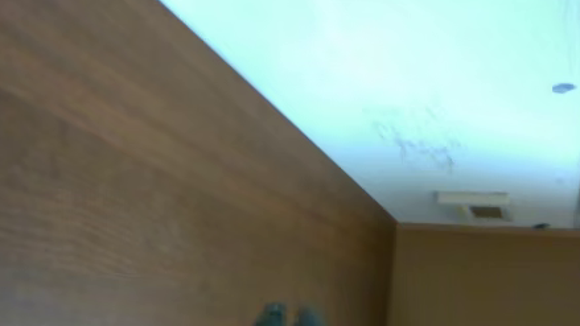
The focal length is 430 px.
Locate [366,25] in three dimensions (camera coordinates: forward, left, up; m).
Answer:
(0.398, -0.071, 0.127)

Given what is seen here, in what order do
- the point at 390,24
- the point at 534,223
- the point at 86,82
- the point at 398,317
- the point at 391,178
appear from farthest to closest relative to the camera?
the point at 398,317 > the point at 534,223 > the point at 391,178 > the point at 390,24 > the point at 86,82

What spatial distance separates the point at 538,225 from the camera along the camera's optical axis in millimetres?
880

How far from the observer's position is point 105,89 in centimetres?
36.1

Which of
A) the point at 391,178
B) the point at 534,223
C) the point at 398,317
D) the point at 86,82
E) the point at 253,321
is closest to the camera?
the point at 86,82

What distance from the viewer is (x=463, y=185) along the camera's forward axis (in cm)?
73.3

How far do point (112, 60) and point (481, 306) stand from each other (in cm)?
86.2

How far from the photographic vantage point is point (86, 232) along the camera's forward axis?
1.125 feet

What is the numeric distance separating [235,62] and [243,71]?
0.062ft

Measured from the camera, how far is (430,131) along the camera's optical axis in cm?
56.9

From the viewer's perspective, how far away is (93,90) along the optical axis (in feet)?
1.154

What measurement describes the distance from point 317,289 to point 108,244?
39.1cm

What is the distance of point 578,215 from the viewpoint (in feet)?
2.608

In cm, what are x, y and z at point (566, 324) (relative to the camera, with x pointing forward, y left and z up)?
(81.4, -54.2, -31.6)

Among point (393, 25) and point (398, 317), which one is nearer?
point (393, 25)

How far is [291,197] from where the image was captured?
24.05 inches

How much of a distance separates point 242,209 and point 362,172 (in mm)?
311

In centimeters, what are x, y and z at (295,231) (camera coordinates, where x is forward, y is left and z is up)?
(62.0, -0.8, -9.9)

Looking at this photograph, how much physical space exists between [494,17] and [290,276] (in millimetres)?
411

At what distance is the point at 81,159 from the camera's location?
0.341 m

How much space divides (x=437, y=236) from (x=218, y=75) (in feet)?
2.354

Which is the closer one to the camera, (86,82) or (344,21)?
(86,82)

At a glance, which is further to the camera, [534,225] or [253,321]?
[534,225]
